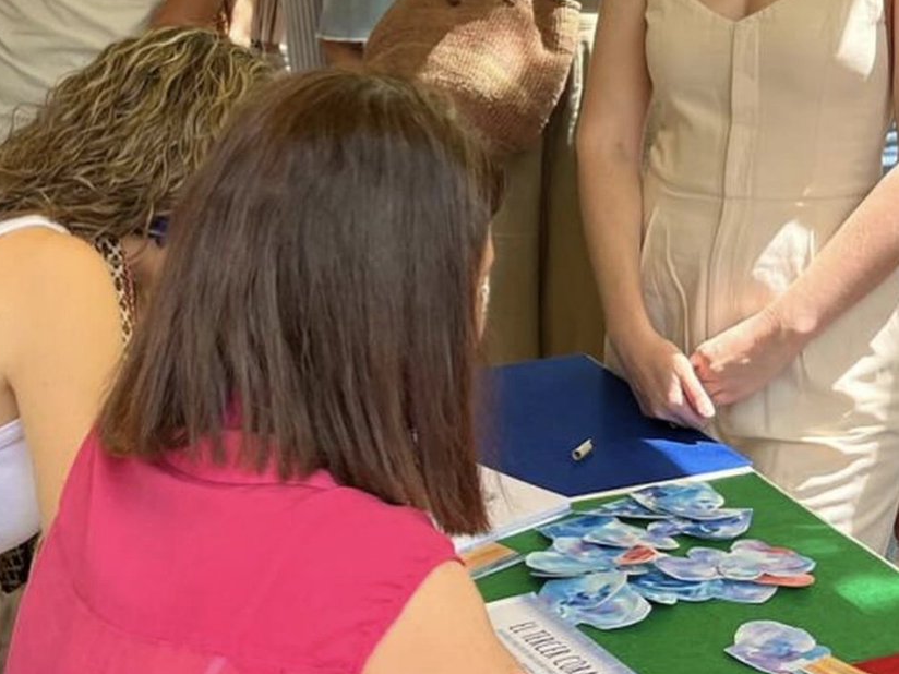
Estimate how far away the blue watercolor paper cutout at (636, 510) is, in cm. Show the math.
Endpoints: (597, 509), (675, 514)
Actual size ≈ 8.4 cm
Apparent size = √((675 - 597)² + (514 - 509)²) = 78 px
Focal length ≈ 1760 px
Depth = focal length × actual size / apparent size = 1760 × 8.4 / 78 = 189.5 cm
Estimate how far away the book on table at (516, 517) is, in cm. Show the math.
Endpoints: (514, 477), (476, 577)
Actual size ≈ 11.3 cm
Apparent size = √((514 - 476)² + (577 - 477)²) = 107 px
Depth = focal length × actual size / apparent size = 1760 × 11.3 / 107 = 185.9 cm
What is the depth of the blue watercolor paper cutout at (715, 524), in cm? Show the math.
Endpoints: (675, 524), (751, 524)
Actual size ≈ 7.9 cm
Apparent size = 751 - 675 = 76 px
Depth = focal length × actual size / apparent size = 1760 × 7.9 / 76 = 182.9 cm
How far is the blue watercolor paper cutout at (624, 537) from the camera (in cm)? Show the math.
Endpoints: (582, 537), (678, 542)
Actual size ≈ 10.0 cm
Apparent size = √((678 - 582)² + (542 - 537)²) = 96 px
Depth = focal length × actual size / apparent size = 1760 × 10.0 / 96 = 183.3 cm
